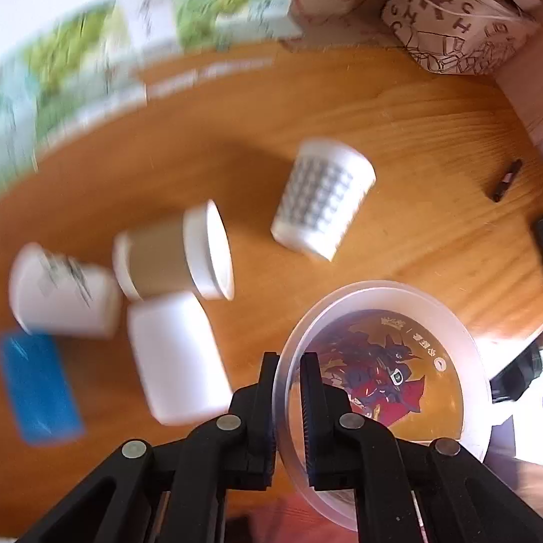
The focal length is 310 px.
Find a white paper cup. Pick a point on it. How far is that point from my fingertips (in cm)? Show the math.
Where the fingertips would meet: pixel (287, 363), depth ≈ 13.1 cm
White paper cup: pixel (331, 178), depth ≈ 22.7 cm
Ahead = object depth − fingertip depth = 22.7 − 13.1 = 9.6 cm
Right of the fingertips ≈ 3.3 cm
Down from the fingertips ≈ -11.6 cm
Distance = √(ahead² + right² + down²) = √(9.6² + 3.3² + (-11.6)²) = 15.4 cm
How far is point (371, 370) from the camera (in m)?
0.120
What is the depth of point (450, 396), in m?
0.108
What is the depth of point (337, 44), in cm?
31.4
